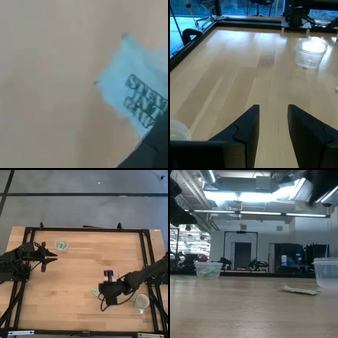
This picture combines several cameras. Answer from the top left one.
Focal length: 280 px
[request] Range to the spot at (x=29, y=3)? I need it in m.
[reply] 0.250
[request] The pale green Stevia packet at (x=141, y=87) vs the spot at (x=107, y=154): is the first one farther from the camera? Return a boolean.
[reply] false
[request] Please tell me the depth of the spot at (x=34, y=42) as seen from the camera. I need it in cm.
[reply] 24.6
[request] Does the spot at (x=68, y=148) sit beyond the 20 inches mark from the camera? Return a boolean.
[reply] false
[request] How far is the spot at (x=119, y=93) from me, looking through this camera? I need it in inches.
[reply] 4.9
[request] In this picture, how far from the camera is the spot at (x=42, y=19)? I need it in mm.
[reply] 248
